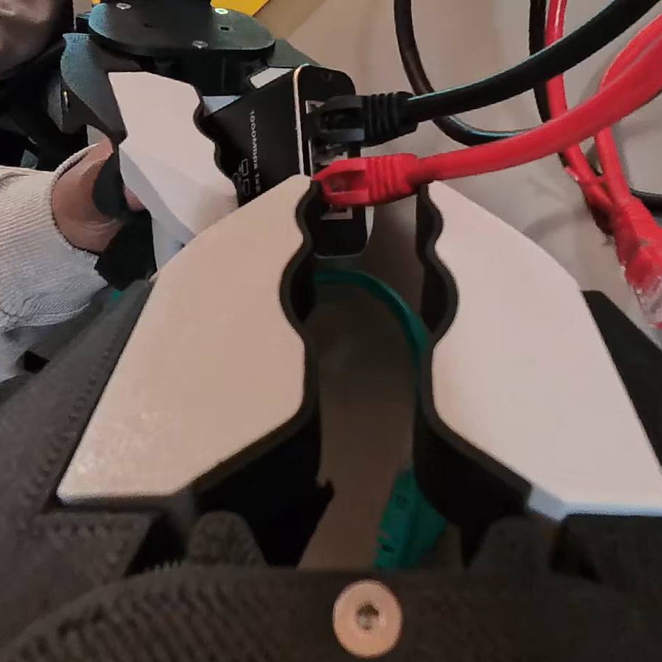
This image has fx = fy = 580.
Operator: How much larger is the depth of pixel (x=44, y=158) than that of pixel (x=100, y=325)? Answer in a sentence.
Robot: The difference in camera distance, pixel (x=44, y=158) minus pixel (x=100, y=325), is 99.1 cm.
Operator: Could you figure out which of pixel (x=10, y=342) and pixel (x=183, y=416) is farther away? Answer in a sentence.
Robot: When pixel (x=10, y=342) and pixel (x=183, y=416) are compared by camera distance, the farther is pixel (x=10, y=342).
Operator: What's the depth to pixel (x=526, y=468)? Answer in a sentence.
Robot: The picture puts pixel (x=526, y=468) at a depth of 7.1 cm.
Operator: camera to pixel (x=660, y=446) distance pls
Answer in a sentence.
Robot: The depth of pixel (x=660, y=446) is 7.2 cm.
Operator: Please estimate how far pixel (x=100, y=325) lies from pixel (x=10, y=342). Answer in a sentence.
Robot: The 3D distance between pixel (x=100, y=325) and pixel (x=10, y=342) comes to 28.7 cm.
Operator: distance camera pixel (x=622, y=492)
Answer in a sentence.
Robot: From the lens, pixel (x=622, y=492) is about 6.8 cm away.
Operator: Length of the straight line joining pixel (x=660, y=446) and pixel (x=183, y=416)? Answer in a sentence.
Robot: A string stretched from pixel (x=660, y=446) to pixel (x=183, y=416) would measure 5.9 cm.
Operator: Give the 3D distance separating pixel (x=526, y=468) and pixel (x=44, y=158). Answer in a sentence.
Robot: The 3D distance between pixel (x=526, y=468) and pixel (x=44, y=158) comes to 121.0 cm.
